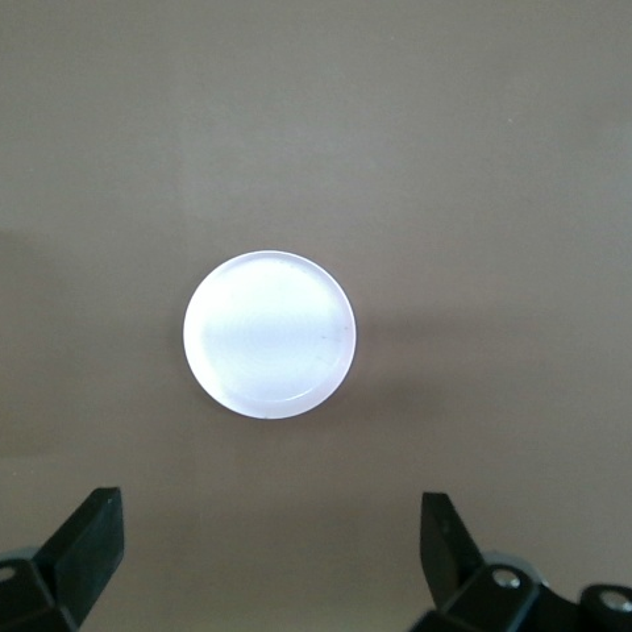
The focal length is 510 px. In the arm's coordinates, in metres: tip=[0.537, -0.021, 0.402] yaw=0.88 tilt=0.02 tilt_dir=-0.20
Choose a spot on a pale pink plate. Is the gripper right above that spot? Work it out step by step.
Pale pink plate: pixel (269, 335)
Going straight down, the gripper lands at: (292, 322)
Offset right in the picture ~ -0.025 m
Offset up in the picture ~ -0.013 m
Picture right, in the arm's axes = (cos(yaw), sin(yaw)) = (cos(0.88), sin(0.88)) = (0.637, 0.771)
Picture up, in the arm's axes = (-sin(yaw), cos(yaw)) = (-0.771, 0.637)
Move = offset right * picture right + offset up * picture up = -0.025 * (0.637, 0.771) + (-0.013) * (-0.771, 0.637) = (-0.006, -0.028) m
Target = tip + move = (0.537, -0.021) + (-0.006, -0.028) = (0.531, -0.049) m
Distance to move = sqrt((-0.006)**2 + (-0.028)**2) = 0.029 m
Lined up (within 0.02 m)? 0.029 >= 0.02, so no
